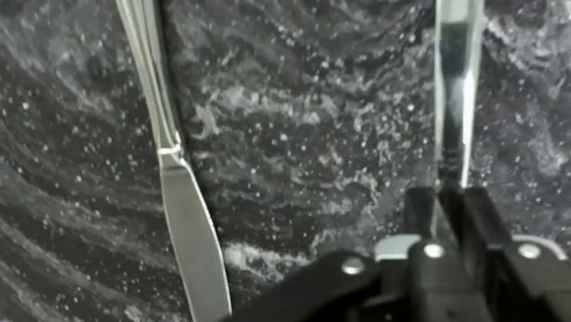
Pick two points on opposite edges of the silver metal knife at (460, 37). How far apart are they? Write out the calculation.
True span ≈ 1.3 cm
Opposite edges: (435, 36), (481, 38)
Span in pixels = sqrt((481 - 435)^2 + (38 - 36)^2) = 46 px
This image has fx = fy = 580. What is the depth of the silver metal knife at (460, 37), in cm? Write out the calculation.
Distance from the camera = focal length * true span / span in pixels = 580 * 1.3 / 46 = 16.4 cm
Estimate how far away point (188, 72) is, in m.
0.233
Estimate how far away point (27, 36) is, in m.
0.233
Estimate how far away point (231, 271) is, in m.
0.263
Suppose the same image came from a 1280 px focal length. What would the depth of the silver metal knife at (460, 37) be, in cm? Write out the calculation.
Distance from the camera = focal length * true span / span in pixels = 1280 * 1.3 / 46 = 36.2 cm
